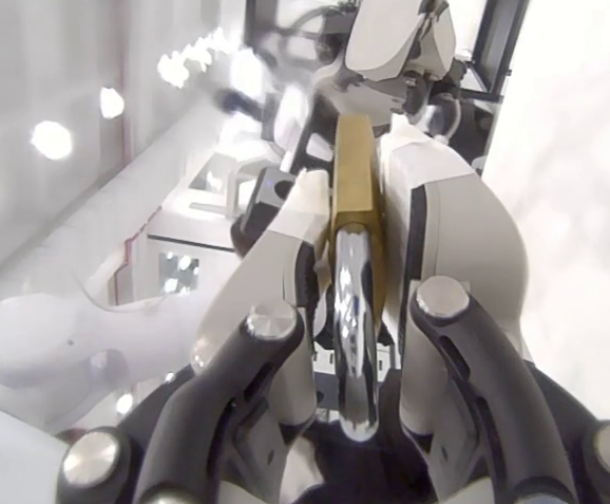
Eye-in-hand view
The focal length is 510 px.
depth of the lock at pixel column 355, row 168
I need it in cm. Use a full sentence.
The lock at pixel column 355, row 168 sits 10.6 centimetres from the camera.

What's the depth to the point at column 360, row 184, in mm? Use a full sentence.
The distance between the lens and the point at column 360, row 184 is 102 millimetres.

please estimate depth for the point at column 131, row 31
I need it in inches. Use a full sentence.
From the viewpoint of this photo, the point at column 131, row 31 is 203.7 inches away.

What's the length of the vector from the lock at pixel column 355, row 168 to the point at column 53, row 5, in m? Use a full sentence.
The distance of the lock at pixel column 355, row 168 from the point at column 53, row 5 is about 5.082 metres.

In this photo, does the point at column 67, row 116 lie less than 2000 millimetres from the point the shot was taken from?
no

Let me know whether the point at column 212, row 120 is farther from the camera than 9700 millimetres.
no

